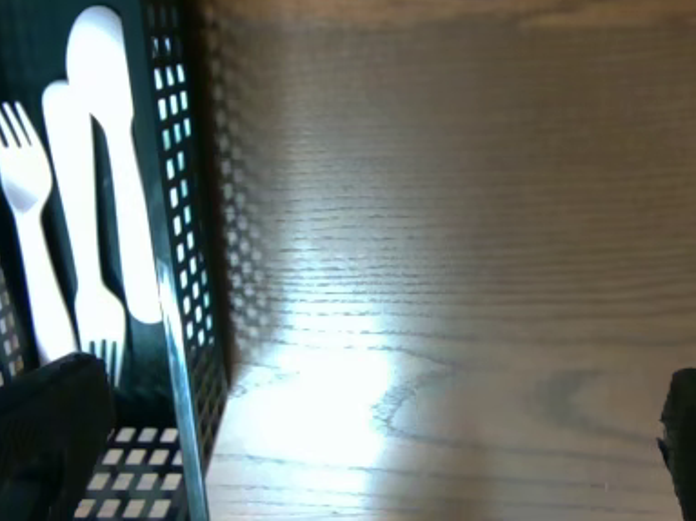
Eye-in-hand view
(1) tool tip to the white fork at (20,158), distance please
Roughly is fine. Say it as you would aloud.
Solution: Twenty-seven centimetres.
(2) You're looking through the wrist camera. How would you move to aim straight at the white plastic utensil at (99,64)? Roughly is fine. Say it as you would aloud.
Solution: Left thirteen centimetres, up one centimetre.
(3) Give the along-axis distance from the fingertip plane to the white plastic utensil at (99,64). Roughly is fine. Say it as you would aloud.
Solution: Twenty centimetres.
